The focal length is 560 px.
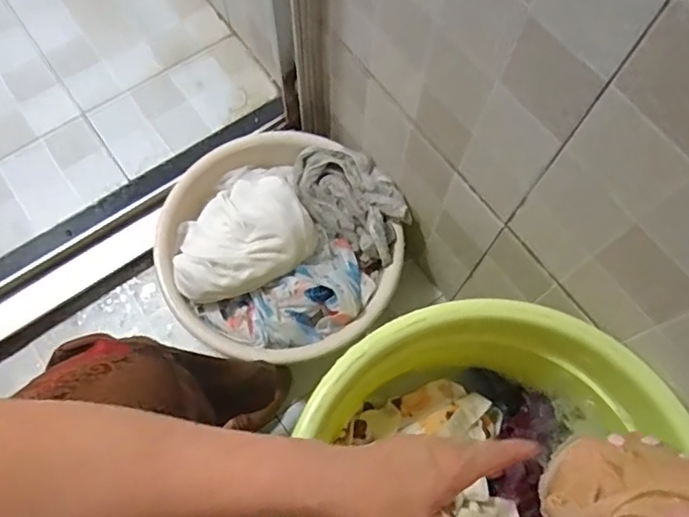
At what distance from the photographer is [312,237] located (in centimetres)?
72.9

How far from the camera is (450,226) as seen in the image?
676 mm

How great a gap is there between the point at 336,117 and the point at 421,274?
27.3 centimetres

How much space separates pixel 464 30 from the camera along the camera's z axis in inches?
18.09

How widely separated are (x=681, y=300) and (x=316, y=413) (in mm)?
295

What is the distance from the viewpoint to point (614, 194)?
414mm

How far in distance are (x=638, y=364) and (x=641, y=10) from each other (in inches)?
11.66

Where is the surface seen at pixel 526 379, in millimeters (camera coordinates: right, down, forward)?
(195, 130, 605)

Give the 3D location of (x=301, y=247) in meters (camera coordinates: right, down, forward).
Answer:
(-0.053, -0.014, 0.706)

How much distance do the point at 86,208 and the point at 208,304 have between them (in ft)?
0.900

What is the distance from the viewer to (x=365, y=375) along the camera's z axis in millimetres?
532

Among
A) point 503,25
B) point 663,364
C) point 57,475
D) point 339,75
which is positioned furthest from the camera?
point 339,75

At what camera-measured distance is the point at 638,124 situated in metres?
0.360

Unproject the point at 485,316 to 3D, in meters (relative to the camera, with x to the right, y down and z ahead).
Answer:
(0.126, 0.051, 0.501)

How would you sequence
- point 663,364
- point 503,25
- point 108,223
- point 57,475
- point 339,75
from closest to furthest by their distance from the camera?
point 57,475, point 503,25, point 663,364, point 339,75, point 108,223

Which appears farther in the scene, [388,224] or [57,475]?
[388,224]

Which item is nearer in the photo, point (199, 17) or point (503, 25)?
point (503, 25)

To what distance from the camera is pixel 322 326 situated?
0.715 m

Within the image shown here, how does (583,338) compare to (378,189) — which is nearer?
(583,338)

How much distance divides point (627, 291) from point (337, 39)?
42.1 centimetres

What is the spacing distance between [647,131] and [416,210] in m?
0.394

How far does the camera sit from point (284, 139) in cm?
79.4

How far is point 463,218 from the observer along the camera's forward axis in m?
0.634
